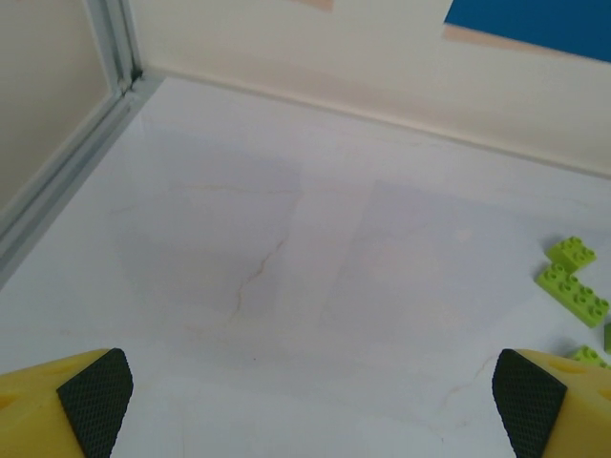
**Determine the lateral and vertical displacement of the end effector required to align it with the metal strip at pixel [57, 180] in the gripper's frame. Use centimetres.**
left 26.8 cm / down 5.4 cm

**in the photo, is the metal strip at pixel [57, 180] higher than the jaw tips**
yes

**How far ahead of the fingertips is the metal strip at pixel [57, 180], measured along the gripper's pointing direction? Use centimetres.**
30.8 cm

